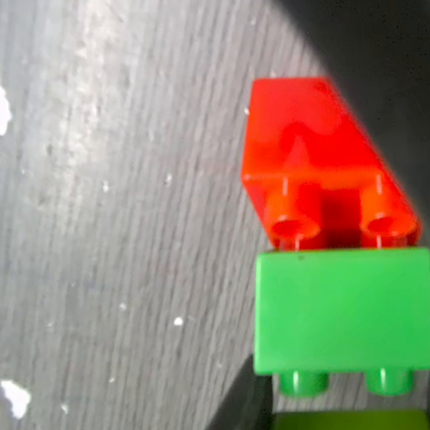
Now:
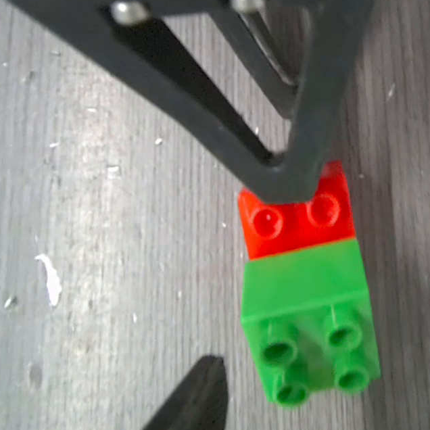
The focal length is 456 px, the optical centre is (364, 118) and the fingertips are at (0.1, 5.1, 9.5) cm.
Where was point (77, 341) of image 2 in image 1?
[28, 188]
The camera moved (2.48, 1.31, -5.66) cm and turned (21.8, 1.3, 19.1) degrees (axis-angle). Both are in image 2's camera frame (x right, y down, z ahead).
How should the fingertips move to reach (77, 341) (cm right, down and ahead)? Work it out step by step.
In image 1: (28, 188)
Lens distortion: small
With the camera's turn undone = (28, 188) rotated by (-21.8, -1.3, -19.1) degrees = (23, 531)
Parallax in y = 531 - 341 = 190 px
Pixels from centre = 531 - 118 = 413 px
Depth = (focal length * move down - pixels from centre * move ahead) / parallax = (456 * 1.31 - 413 * (-5.66)) / 190 = (597.36 - (-2337.58)) / 190 = 2934.94 / 190 = 15.4 cm
Right of the camera: about -9.6 cm
Down from the camera: about 7.1 cm
From the fingertips = (right, down, depth) - fingertips = (-9.6, 7.1, 15.4) - (0.1, 5.1, 9.5) = (-9.7, 2.0, 5.9) cm
Between the fingers? no
